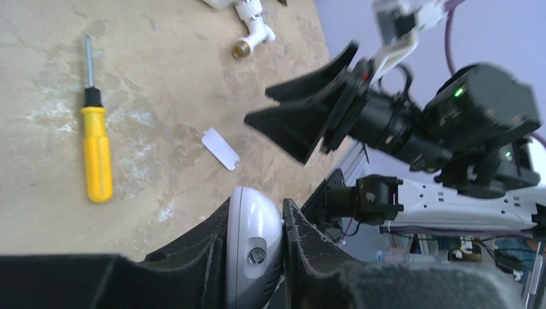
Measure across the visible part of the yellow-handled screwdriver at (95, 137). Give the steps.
True size ≈ 15.0 cm
Edge pixels: (87, 34), (101, 202)
Apparent size = √((101 - 87)² + (202 - 34)²) = 169 px
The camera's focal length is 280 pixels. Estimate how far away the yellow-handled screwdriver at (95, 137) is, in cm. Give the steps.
Distance = focal length × true size / apparent size = 280 × 15.0 / 169 = 24.9 cm
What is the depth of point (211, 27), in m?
0.377
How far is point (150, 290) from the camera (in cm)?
4.4
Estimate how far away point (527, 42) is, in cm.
54.5
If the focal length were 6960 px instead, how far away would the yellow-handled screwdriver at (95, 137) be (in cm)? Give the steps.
Distance = focal length × true size / apparent size = 6960 × 15.0 / 169 = 617.8 cm
